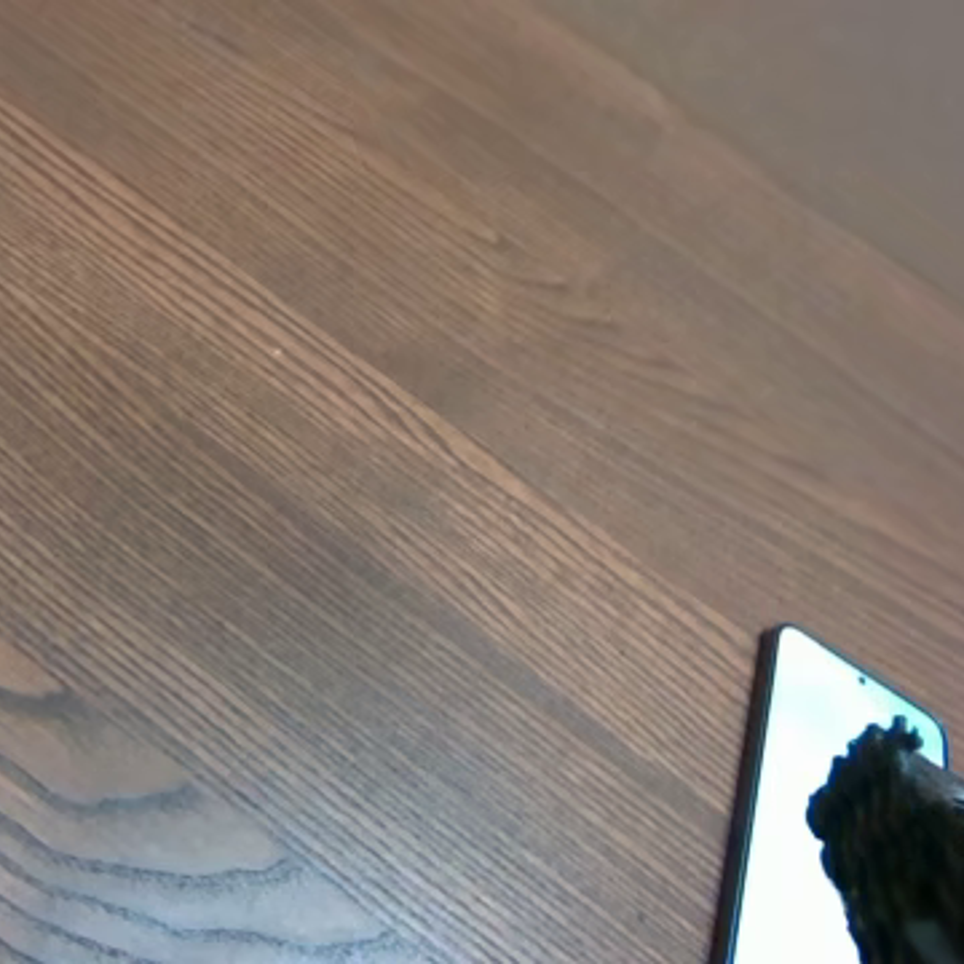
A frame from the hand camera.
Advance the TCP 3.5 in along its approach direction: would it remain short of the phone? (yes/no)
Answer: yes
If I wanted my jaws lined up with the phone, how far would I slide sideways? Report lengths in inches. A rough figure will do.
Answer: It comes to 7 in to the right.
